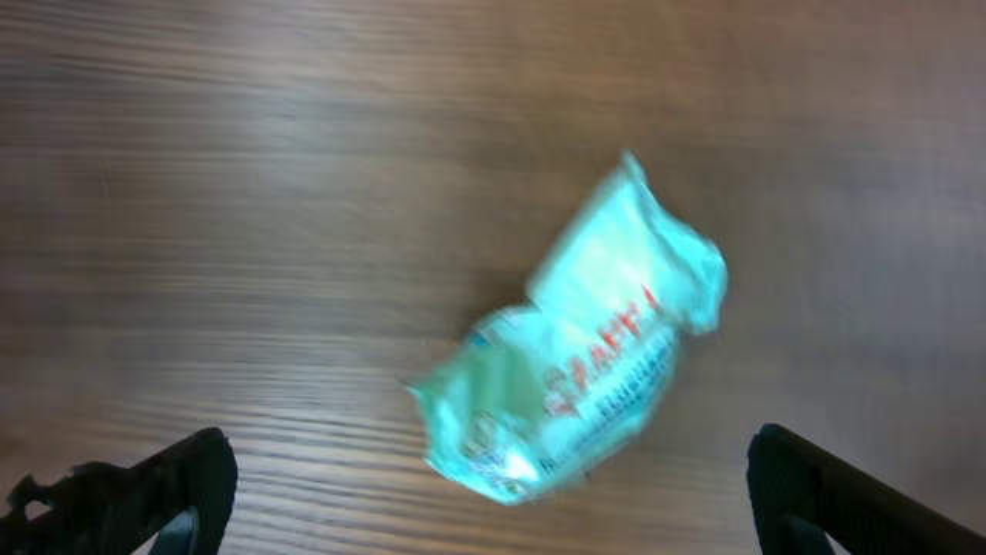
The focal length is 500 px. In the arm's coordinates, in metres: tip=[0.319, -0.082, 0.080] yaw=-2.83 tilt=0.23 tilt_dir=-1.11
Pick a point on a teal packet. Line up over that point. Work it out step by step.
Teal packet: at (543, 395)
Where the gripper would land: (497, 346)
Gap right in the image ~ 0.013 m
Gap up in the image ~ -0.012 m
Image right, in the arm's axes = (cos(yaw), sin(yaw)) = (cos(-2.83), sin(-2.83)) = (-0.952, -0.307)
Image up, in the arm's axes = (-sin(yaw), cos(yaw)) = (0.307, -0.952)
Move = gap right * image right + gap up * image up = 0.013 * (-0.952, -0.307) + (-0.012) * (0.307, -0.952) = (-0.016, 0.007) m
Goal = tip + move = (0.319, -0.082) + (-0.016, 0.007) = (0.303, -0.075) m
Length of the move = sqrt((-0.016)**2 + 0.007**2) = 0.017 m
Lined up before the move (within 0.02 m)? 0.017 < 0.02, so yes
